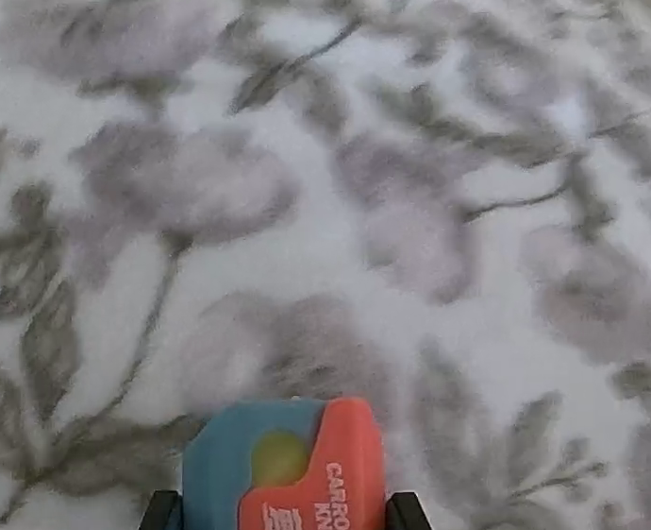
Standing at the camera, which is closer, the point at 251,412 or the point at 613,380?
the point at 251,412

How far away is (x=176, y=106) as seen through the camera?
0.596 ft

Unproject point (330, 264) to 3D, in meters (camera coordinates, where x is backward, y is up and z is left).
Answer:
(-0.174, 0.000, -0.002)

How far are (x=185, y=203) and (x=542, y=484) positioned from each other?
14.1cm

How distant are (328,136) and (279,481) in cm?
12.5

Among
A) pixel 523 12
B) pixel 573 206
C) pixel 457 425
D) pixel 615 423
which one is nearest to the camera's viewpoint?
pixel 457 425

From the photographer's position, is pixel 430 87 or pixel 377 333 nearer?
pixel 377 333

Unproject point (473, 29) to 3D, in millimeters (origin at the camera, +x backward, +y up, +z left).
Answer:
(-243, 108, -67)

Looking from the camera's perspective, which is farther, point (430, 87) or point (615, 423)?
point (430, 87)

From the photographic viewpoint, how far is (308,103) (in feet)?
0.654

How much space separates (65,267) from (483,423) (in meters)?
0.131

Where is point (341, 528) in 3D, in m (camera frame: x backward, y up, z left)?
(-0.101, -0.049, -0.003)

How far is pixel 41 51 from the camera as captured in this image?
17.2 cm

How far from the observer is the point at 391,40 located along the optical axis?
0.700 feet

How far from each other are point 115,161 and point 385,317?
9.4 centimetres

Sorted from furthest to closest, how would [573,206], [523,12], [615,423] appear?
[523,12] → [573,206] → [615,423]

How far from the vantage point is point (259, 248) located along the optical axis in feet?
0.554

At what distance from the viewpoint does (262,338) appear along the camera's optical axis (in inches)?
6.20

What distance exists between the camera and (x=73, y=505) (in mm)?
123

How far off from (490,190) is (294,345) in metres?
0.100

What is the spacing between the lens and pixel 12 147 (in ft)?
0.517

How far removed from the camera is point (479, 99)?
0.230 metres

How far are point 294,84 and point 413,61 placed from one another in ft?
0.171
